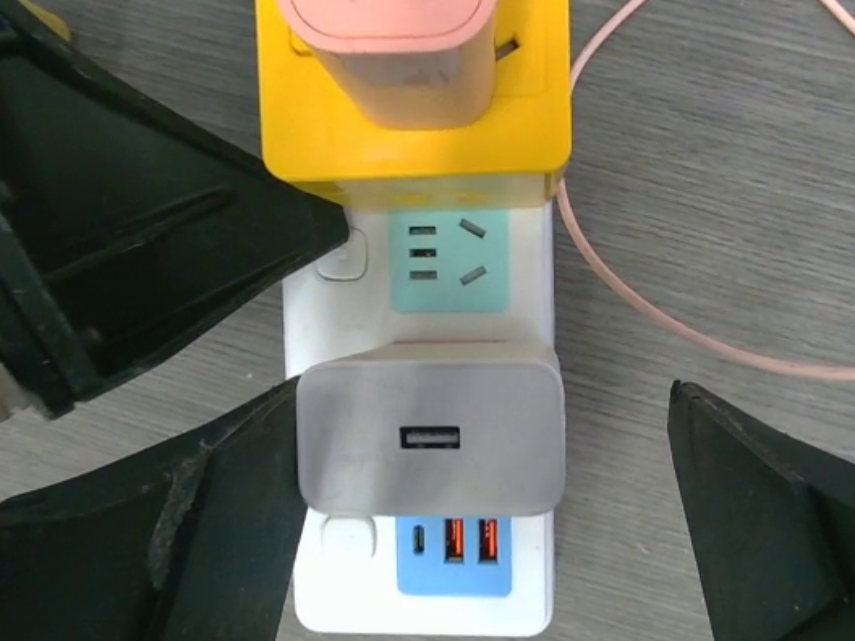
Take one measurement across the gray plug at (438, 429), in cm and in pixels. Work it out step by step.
Real size ≈ 5.3 cm
Opposite edges: (298, 431), (564, 428)
Apparent size = √((564 - 298)² + (431 - 428)²) = 266 px
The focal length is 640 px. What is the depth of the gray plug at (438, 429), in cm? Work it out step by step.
Depth = focal length · real size / apparent size = 640 · 5.3 / 266 = 12.8 cm
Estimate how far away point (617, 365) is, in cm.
20.8
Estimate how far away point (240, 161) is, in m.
0.148
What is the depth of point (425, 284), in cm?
17.9
